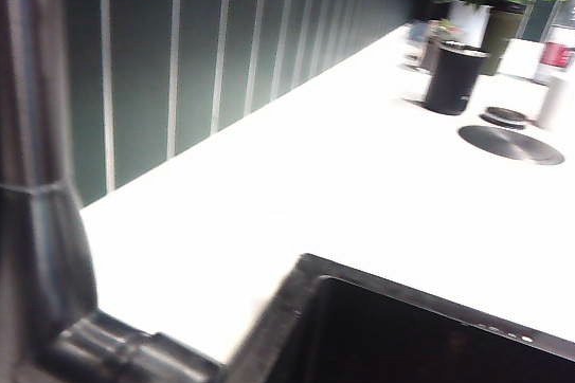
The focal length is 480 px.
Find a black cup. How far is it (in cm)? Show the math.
Pixel: (453, 77)
Opposite edges: (432, 72), (473, 85)
Apparent size = √((473 − 432)² + (85 − 72)²) = 43 px
Real size ≈ 7.3 cm
Distance from the camera = focal length × real size / apparent size = 480 × 7.3 / 43 = 81.5 cm
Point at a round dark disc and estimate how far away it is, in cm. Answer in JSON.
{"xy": [514, 142], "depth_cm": 76.7}
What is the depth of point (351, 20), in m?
0.81
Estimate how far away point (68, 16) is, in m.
0.25
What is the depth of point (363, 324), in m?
0.38
